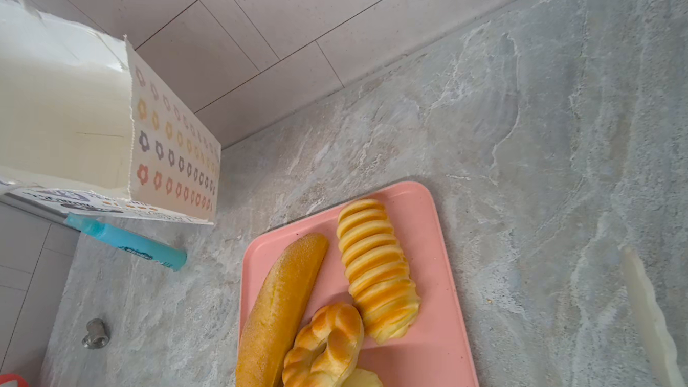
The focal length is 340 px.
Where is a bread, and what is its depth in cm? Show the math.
Pixel: (274, 318)
Opposite edges: (250, 312), (298, 328)
Size in the image = √((298 - 250)² + (328 - 312)²) = 51 px
Real size ≈ 5.6 cm
Depth = focal length · real size / size in the image = 340 · 5.6 / 51 = 37.3 cm
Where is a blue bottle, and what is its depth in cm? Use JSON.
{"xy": [117, 237], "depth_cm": 48.4}
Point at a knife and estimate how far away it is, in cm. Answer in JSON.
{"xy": [673, 384], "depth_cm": 20.7}
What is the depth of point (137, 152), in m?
0.316
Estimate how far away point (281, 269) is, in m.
0.384
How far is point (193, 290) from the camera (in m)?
0.535
